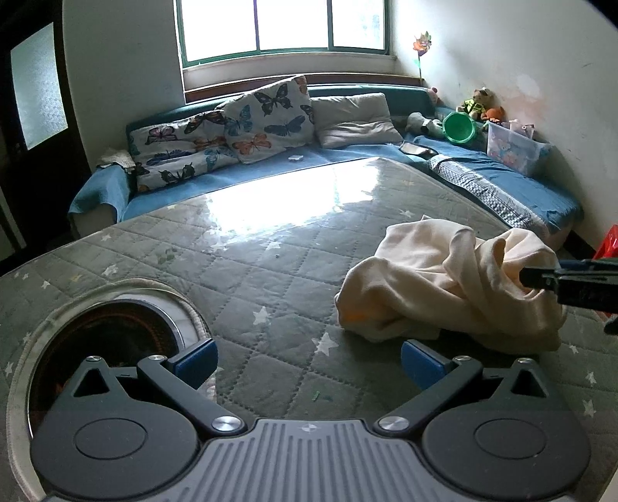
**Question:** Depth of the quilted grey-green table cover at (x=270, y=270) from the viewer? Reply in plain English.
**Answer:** Measured from the camera, the quilted grey-green table cover at (x=270, y=270) is 342 millimeters away.

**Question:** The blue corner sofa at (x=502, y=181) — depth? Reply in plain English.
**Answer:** Judging by eye, the blue corner sofa at (x=502, y=181) is 1292 millimeters from the camera.

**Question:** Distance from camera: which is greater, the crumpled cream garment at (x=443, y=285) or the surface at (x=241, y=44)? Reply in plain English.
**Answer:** Checking the crumpled cream garment at (x=443, y=285) against the surface at (x=241, y=44), the farther from the camera turns out to be the surface at (x=241, y=44).

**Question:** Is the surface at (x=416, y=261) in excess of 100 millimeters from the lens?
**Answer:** Yep

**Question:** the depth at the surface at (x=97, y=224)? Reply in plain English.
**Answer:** The surface at (x=97, y=224) appears at a camera distance of 1002 millimeters.

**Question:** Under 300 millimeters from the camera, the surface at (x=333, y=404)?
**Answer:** Yep

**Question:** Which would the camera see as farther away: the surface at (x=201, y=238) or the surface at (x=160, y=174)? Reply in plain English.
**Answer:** In this photo, of the surface at (x=201, y=238) and the surface at (x=160, y=174), the more distant one is the surface at (x=160, y=174).

